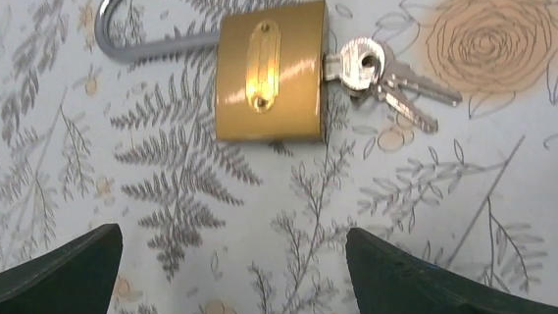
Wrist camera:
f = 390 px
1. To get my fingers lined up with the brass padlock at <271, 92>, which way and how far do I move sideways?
Right by 0.015 meters
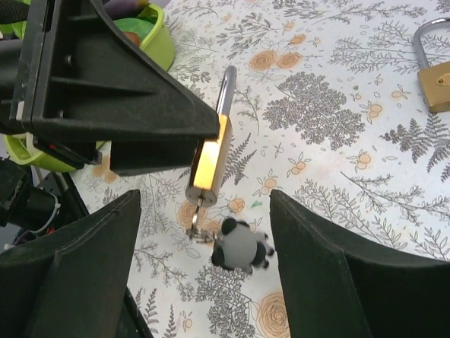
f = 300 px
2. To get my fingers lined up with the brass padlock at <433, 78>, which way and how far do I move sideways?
Right by 0.212 meters
